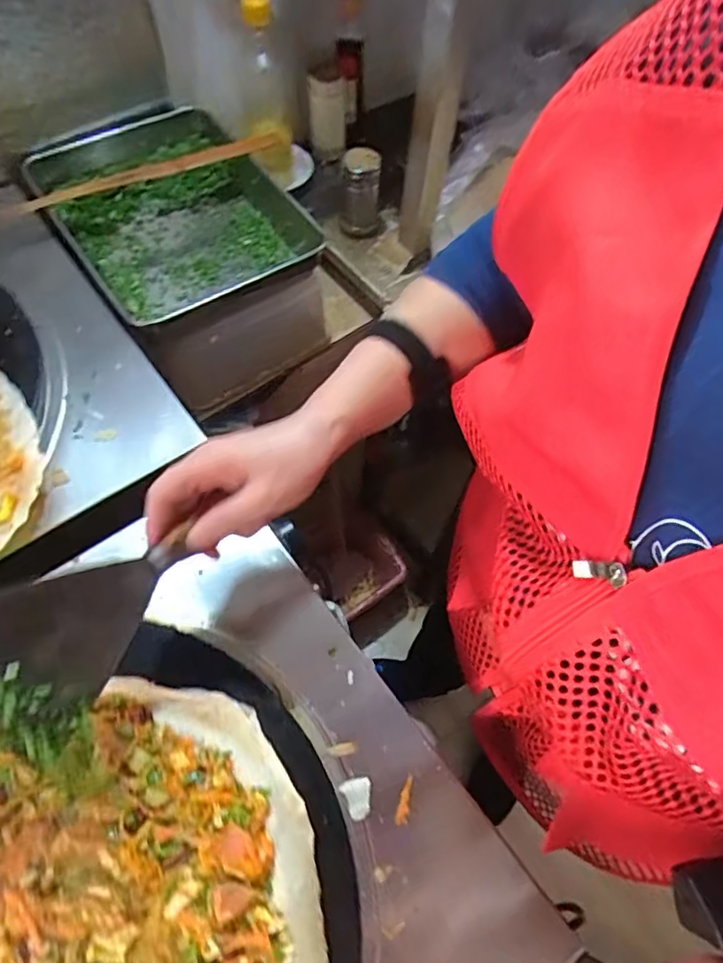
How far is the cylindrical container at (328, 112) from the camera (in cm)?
83.2
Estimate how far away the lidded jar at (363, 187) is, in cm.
77.3
